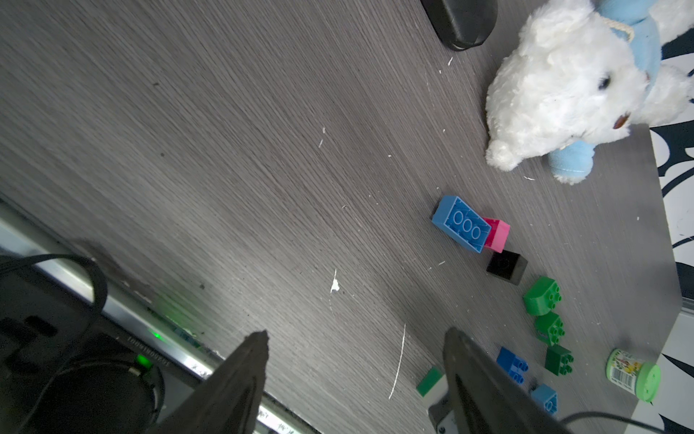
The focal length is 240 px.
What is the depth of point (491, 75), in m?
0.280
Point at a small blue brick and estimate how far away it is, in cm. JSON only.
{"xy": [454, 219], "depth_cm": 24.7}
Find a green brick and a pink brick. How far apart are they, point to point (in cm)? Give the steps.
Green brick: at (543, 297), depth ≈ 33.3 cm
Pink brick: at (495, 243), depth ≈ 26.4 cm
Gap in the image plane ≈ 13.2 cm
Depth gap = 33.3 − 26.4 = 6.9 cm
Distance = √(gap in the image plane² + depth gap²) = √(13.2² + 6.9²) = 14.9 cm
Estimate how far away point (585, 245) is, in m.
0.401
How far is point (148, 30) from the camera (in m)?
0.157
